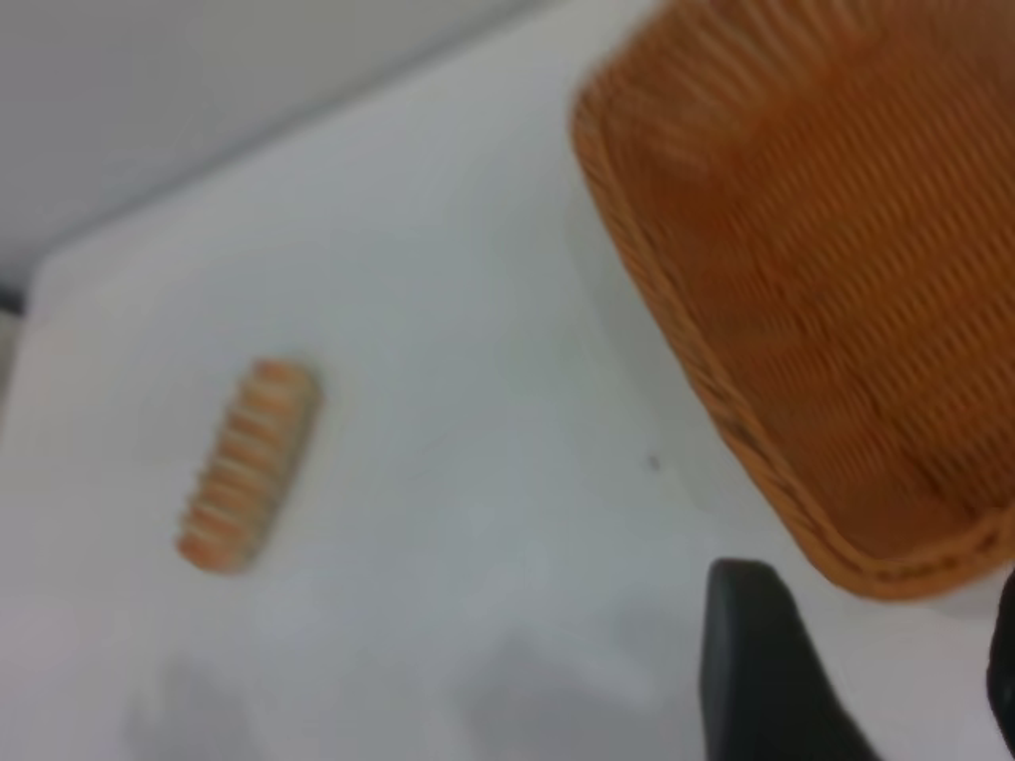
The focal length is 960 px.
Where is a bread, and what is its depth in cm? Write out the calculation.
Location: (248, 463)
Edges: (207, 571), (294, 359)
Size in pixels = √((294 − 207)² + (571 − 359)²) = 229 px
Real size ≈ 14.4 cm
Distance = focal length × real size / size in pixels = 960 × 14.4 / 229 = 60.4 cm
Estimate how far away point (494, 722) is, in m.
0.497
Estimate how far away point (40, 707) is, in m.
0.752
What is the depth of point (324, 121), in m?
0.756
